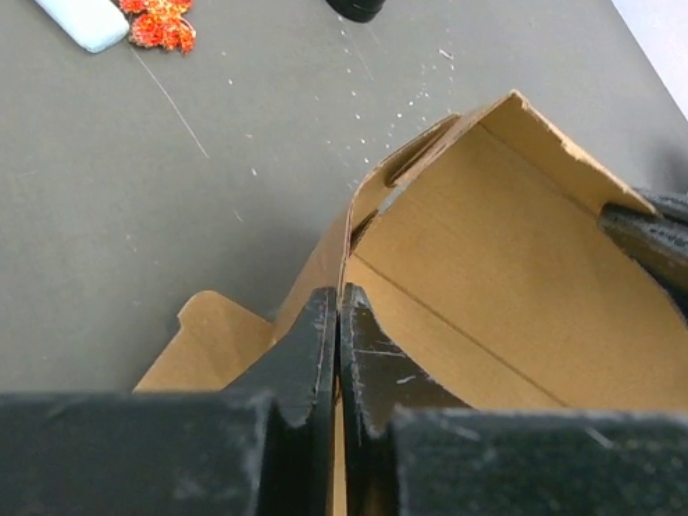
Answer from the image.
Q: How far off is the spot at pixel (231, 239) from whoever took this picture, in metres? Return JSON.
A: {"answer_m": 0.220}
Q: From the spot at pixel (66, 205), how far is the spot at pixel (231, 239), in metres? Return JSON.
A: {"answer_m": 0.062}
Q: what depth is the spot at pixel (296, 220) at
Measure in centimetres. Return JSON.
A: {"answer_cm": 24.1}
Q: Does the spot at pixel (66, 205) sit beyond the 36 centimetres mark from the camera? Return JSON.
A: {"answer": false}
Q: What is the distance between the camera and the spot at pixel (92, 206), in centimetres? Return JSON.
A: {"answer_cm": 19.5}
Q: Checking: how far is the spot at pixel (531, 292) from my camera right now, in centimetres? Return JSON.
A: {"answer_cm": 21.6}
